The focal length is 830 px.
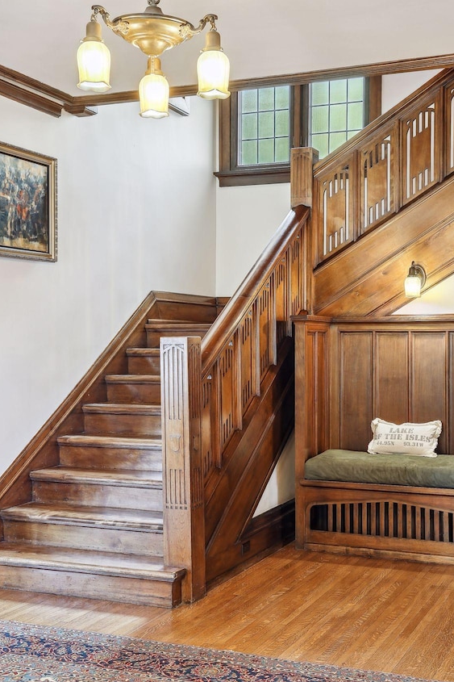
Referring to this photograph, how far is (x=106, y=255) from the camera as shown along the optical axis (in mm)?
6139

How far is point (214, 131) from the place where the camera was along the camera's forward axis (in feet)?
26.1

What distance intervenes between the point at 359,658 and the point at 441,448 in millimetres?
2499

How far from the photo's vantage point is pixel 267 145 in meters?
7.92

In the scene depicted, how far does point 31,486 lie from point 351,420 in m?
2.35

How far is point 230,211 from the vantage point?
25.8ft

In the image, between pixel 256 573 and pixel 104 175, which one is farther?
pixel 104 175

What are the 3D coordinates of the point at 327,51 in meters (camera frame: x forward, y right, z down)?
(4.53, 0.55, -1.59)

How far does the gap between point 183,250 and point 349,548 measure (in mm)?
3091

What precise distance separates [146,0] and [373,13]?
109cm

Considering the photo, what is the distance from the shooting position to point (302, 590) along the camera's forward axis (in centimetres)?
464

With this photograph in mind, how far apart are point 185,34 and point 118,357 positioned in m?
3.61

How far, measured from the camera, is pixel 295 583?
189 inches

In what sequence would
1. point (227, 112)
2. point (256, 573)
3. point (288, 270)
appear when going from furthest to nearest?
point (227, 112), point (288, 270), point (256, 573)

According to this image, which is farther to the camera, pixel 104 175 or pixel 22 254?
pixel 104 175

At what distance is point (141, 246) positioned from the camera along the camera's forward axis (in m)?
6.63

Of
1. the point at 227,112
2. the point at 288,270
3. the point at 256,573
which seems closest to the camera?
the point at 256,573

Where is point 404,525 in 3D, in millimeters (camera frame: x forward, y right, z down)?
(5588, 1206, 1250)

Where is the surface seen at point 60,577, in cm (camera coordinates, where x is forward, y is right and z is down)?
(459, -93, 132)

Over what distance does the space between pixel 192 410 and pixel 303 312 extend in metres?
1.87

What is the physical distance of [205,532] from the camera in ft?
15.3

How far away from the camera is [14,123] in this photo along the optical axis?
5176mm

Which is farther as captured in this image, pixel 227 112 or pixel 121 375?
pixel 227 112
